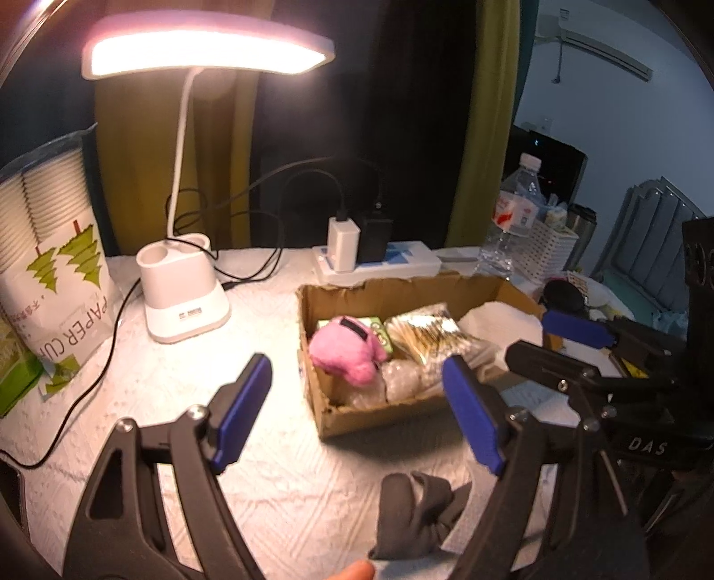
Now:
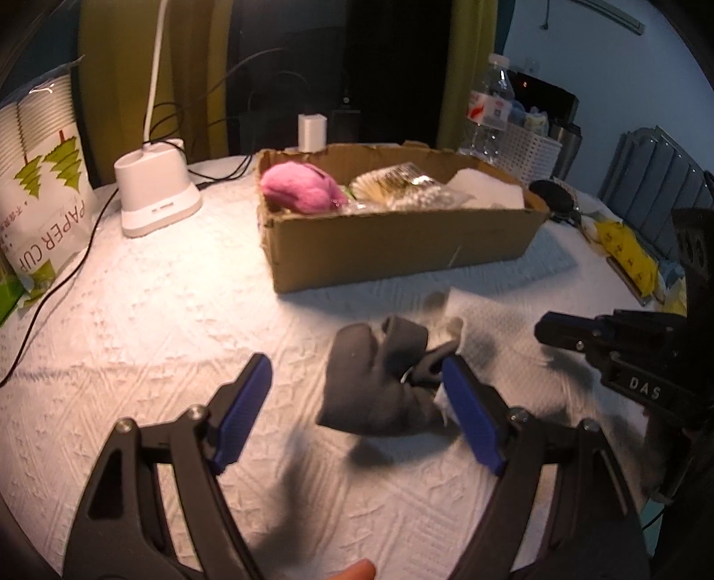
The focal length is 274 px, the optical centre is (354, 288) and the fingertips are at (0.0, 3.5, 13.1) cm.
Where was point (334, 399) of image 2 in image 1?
[384, 546]
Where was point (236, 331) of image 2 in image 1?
[286, 473]
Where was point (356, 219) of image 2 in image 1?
[403, 406]
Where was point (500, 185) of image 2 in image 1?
[522, 317]
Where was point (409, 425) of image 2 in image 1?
[434, 551]
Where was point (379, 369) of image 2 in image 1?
[417, 522]
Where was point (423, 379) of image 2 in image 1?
[444, 523]
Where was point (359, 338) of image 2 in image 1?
[403, 497]
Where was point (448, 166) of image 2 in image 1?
[474, 289]
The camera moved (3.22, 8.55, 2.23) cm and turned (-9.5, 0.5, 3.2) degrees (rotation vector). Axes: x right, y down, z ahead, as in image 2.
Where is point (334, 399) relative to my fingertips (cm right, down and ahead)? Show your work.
Match in image 1: (384, 546)
Lens distortion: too large to triangulate
Estimated depth ≈ 11.1 cm
Right of the camera ≈ -0.9 cm
Down from the camera ≈ 4.8 cm
Offset = (right, down, depth) − fingertips = (-0.9, 4.8, 11.1) − (0.0, 3.5, 13.1) = (-0.9, 1.3, -2.0) cm
If I closed now, would that point be between the fingertips? yes
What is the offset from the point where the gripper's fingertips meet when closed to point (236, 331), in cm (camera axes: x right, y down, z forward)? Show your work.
Match in image 1: (286, 473)
Lens distortion: too large to triangulate
Estimated depth ≈ 16.7 cm
Right of the camera ≈ -7.8 cm
Down from the camera ≈ 2.9 cm
Offset = (right, down, depth) − fingertips = (-7.8, 2.9, 16.7) − (0.0, 3.5, 13.1) = (-7.8, -0.6, 3.6) cm
If I closed now, would that point be between the fingertips? no
